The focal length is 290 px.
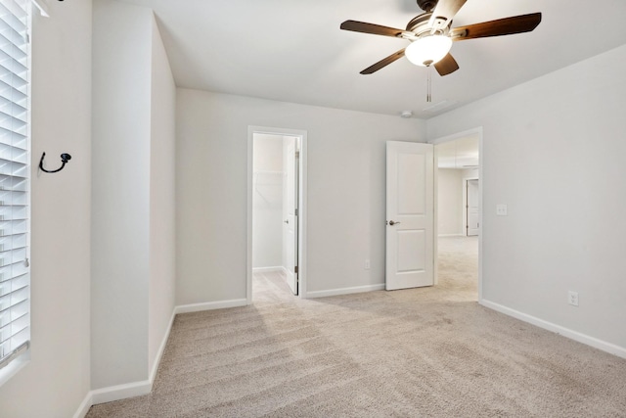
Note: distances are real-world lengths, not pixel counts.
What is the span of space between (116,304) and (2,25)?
4.66 ft

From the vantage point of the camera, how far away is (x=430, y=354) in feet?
7.42

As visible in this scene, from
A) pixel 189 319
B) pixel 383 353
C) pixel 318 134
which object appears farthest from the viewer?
pixel 318 134

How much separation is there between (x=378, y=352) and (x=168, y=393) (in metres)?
1.50

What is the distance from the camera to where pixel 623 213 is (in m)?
2.26

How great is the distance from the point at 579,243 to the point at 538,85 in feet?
5.06

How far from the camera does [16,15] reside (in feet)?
3.43

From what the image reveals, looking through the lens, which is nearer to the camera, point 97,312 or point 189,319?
point 97,312

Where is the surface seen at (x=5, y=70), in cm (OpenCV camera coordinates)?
(-107, -48, 100)

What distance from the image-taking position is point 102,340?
1.72 meters

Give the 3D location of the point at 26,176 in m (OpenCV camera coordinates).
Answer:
(-1.10, -0.12, 1.11)

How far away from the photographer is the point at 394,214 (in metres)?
3.94

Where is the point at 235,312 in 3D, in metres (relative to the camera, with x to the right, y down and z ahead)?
(-0.84, 1.12, 3.13)

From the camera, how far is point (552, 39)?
218cm

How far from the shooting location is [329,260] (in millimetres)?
3730

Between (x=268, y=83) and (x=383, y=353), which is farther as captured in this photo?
(x=268, y=83)

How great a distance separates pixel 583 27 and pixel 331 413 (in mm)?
3039

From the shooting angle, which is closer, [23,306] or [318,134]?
[23,306]

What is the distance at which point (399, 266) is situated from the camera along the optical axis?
3.97 metres

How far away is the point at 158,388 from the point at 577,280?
343 centimetres

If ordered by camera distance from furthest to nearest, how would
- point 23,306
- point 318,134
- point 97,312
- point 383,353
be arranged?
point 318,134 > point 383,353 > point 97,312 > point 23,306

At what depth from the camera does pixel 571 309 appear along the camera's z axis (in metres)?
2.58

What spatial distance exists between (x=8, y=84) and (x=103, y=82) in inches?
30.9
